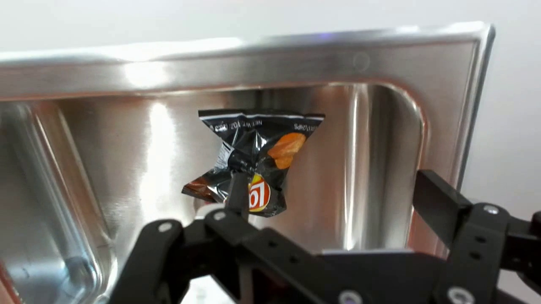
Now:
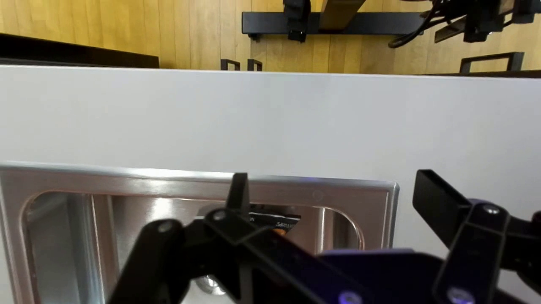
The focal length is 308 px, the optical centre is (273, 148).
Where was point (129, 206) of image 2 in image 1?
[94, 128]
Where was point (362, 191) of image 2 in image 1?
[434, 45]
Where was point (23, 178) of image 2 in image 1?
out of view
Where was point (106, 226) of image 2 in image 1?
[69, 157]
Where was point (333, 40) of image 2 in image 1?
out of view
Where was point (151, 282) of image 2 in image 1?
on the gripper
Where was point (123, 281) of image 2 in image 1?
on the gripper
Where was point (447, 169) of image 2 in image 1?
out of view
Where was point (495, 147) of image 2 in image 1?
out of view
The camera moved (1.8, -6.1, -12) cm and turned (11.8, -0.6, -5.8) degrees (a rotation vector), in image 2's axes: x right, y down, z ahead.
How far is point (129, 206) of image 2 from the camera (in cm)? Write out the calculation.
In image 1: (94, 128)
Lens distortion: small
Corrected for the turn = (94, 128) rotated by (-11.8, 0.6, 5.8) degrees = (98, 174)
Disparity in y = 174 - 206 = -32 px
Pixels from centre = 174 - 148 = 26 px
Depth = (focal length * move down - pixels from centre * move ahead) / disparity = (308 * (-6.1) - 26 * (-12)) / (-32) = (-1878.8 - (-312)) / (-32) = -1566.8 / (-32) = 49.0 cm
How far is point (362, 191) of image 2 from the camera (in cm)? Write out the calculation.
In image 1: (434, 45)
Lens distortion: small
Corrected for the turn = (434, 45) rotated by (-11.8, 0.6, 5.8) degrees = (438, 127)
Disparity in x = 438 - 362 = 76 px
Pixels from centre = 438 - 273 = 165 px
Depth = (focal length * move right - pixels from centre * move ahead) / disparity = (308 * 1.8 - 165 * (-12)) / 76 = (554.4 - (-1980)) / 76 = 2534.4 / 76 = 33.3 cm
